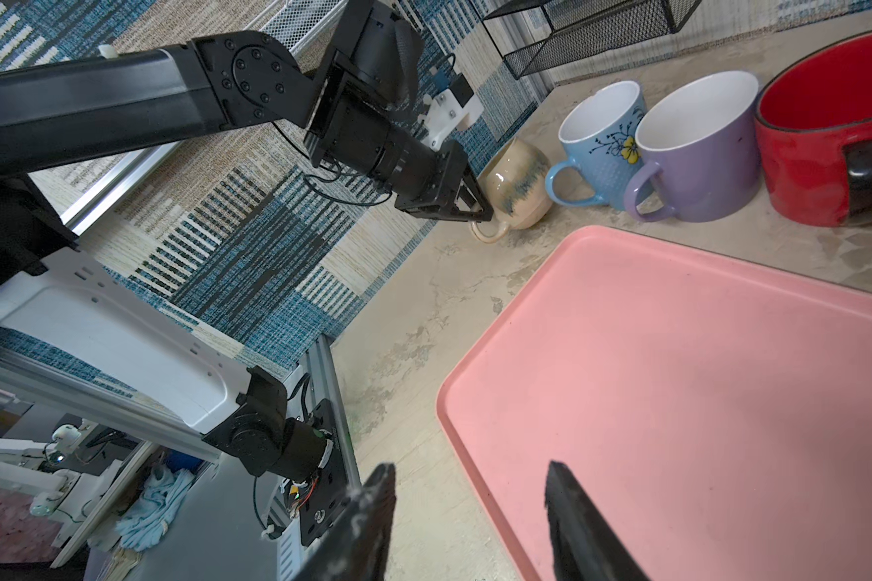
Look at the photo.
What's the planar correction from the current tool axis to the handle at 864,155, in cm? Right: 21.7 cm, up: 6.8 cm
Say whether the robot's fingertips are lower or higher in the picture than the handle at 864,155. Lower
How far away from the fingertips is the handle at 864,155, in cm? About 26.3 cm
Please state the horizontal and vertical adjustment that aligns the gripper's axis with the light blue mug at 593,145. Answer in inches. Right: 4.8 in, up: 2.4 in
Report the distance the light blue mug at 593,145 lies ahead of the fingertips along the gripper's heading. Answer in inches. About 11.2 in
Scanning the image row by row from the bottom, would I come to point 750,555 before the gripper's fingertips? Yes
